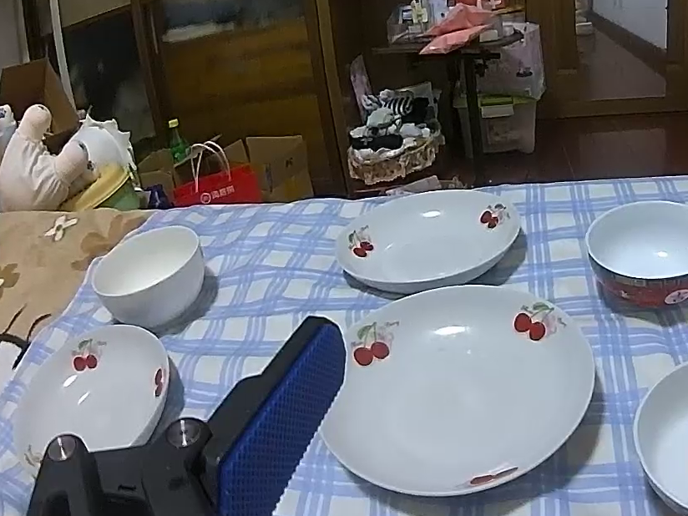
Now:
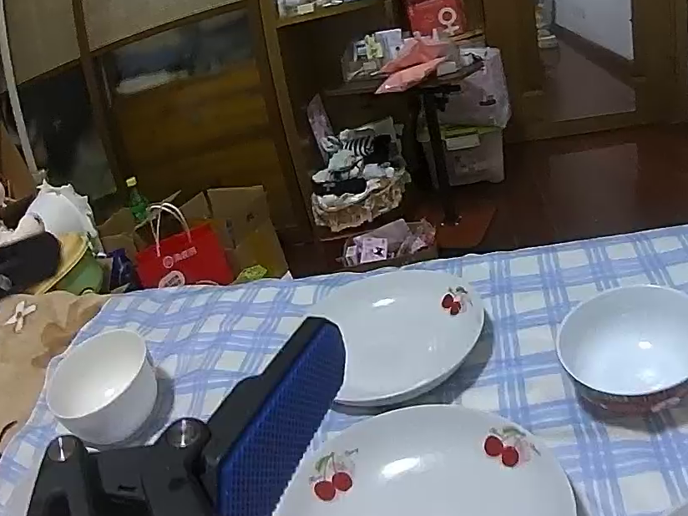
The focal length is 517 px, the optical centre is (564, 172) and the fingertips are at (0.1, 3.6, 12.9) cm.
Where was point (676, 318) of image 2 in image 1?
out of view
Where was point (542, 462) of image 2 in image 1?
[566, 333]
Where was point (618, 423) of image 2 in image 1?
[634, 315]
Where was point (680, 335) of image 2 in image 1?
out of view
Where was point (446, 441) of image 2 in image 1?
[480, 316]
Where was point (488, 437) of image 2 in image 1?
[519, 314]
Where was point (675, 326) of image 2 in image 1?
out of view
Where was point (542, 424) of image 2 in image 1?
[566, 311]
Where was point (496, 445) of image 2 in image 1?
[525, 321]
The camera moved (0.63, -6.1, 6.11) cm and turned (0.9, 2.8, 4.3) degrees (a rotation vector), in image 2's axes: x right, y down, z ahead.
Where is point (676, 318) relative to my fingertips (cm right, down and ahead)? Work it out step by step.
Same point in image 1: out of view, so can't triangulate
Depth by eye ≈ 37.3 cm
Right of the camera ≈ 8.5 cm
Down from the camera ≈ 11.0 cm
From the fingertips = (right, down, depth) - fingertips = (8.5, 11.0, 37.3) - (0.1, 3.6, 12.9) = (8.4, 7.4, 24.4) cm
Between the fingers? no
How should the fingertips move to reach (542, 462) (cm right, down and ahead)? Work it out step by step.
Same point in image 1: (566, 333)
Lens distortion: too large to triangulate
Depth by eye ≈ 28.1 cm
Right of the camera ≈ -1.4 cm
Down from the camera ≈ 17.8 cm
From the fingertips = (right, down, depth) - fingertips = (-1.4, 17.8, 28.1) - (0.1, 3.6, 12.9) = (-1.5, 14.2, 15.2) cm
Between the fingers? no
